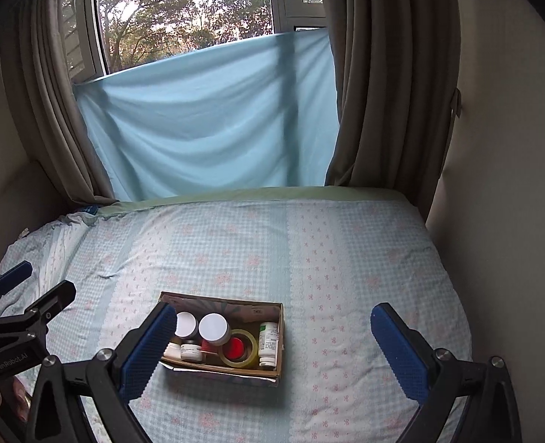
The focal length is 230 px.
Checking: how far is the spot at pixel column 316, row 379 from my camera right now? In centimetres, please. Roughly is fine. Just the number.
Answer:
41
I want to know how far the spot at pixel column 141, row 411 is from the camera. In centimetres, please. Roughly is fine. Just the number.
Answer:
35
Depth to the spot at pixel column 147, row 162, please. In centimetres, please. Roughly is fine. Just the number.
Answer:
106
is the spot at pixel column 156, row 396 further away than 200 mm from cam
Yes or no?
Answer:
Yes
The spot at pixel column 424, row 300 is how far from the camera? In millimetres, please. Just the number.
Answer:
500
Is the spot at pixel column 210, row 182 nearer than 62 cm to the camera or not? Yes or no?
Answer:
No
